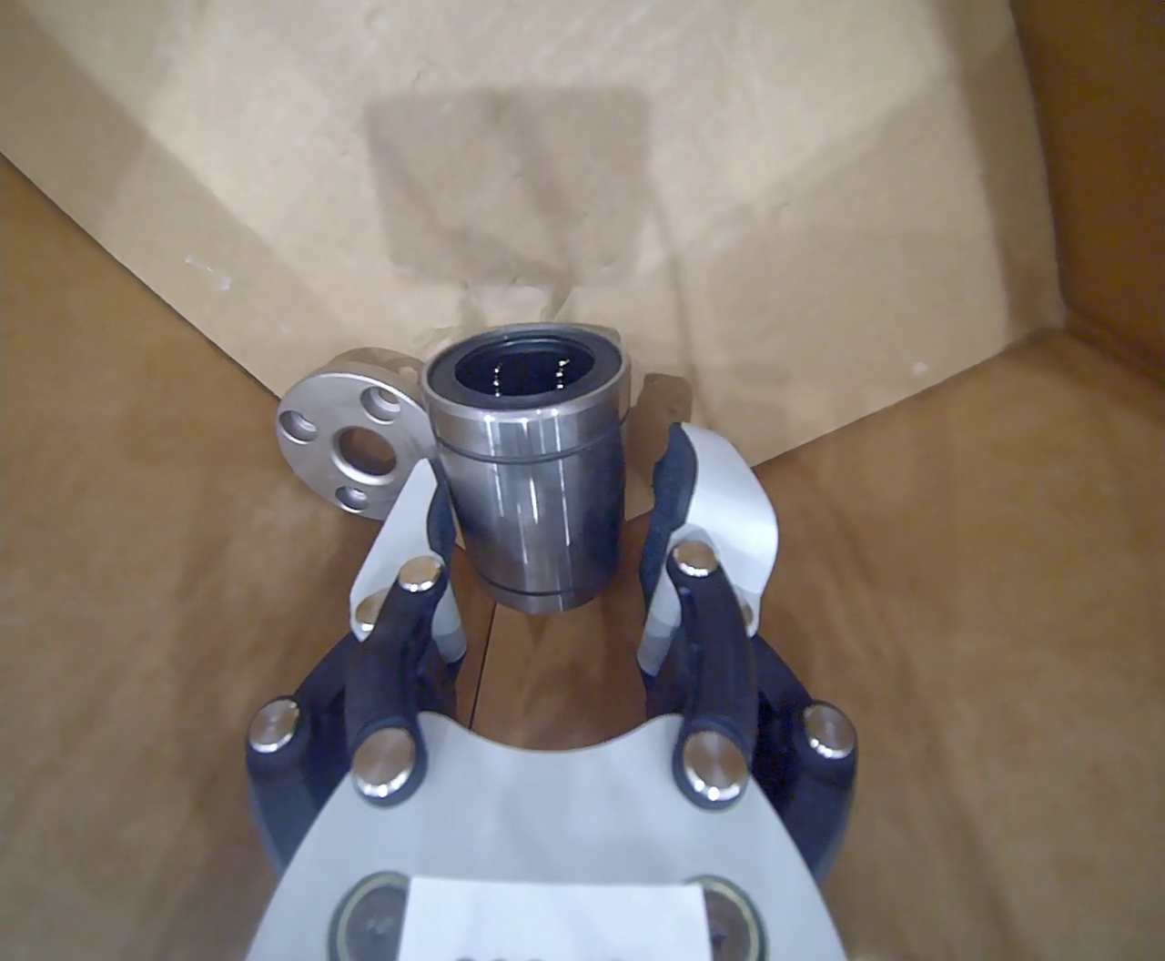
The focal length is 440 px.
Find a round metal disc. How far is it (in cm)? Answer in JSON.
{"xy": [344, 444], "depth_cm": 13.5}
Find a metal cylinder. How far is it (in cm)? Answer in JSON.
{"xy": [527, 473], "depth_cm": 9.5}
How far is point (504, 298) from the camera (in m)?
0.121
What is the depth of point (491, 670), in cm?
16.7
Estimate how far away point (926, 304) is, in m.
0.112
